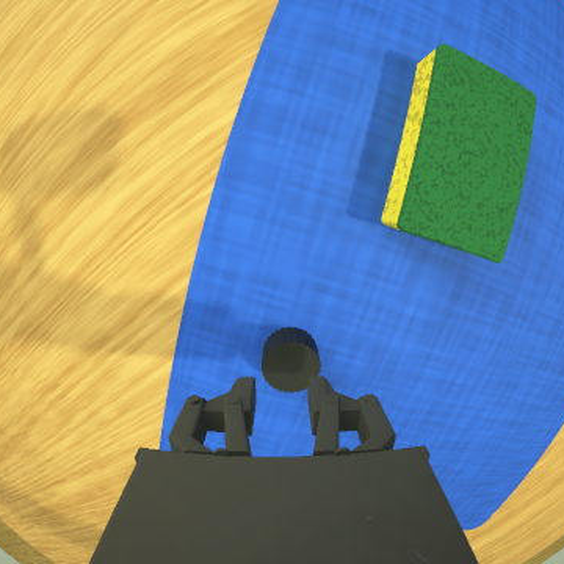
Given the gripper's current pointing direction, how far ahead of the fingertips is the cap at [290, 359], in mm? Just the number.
23
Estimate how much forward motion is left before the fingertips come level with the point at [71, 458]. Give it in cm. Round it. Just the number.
5
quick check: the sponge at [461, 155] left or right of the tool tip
right
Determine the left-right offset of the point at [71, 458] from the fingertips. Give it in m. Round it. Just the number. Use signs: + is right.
-0.18
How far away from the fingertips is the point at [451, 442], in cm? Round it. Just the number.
16
